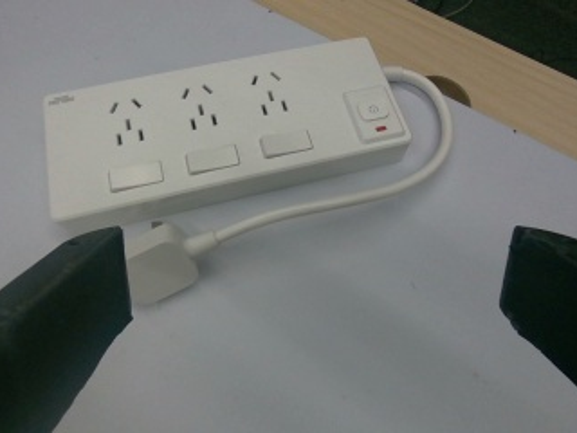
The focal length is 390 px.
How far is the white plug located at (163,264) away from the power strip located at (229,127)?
9.1cm
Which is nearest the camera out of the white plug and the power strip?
The white plug
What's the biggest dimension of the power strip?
21.0cm
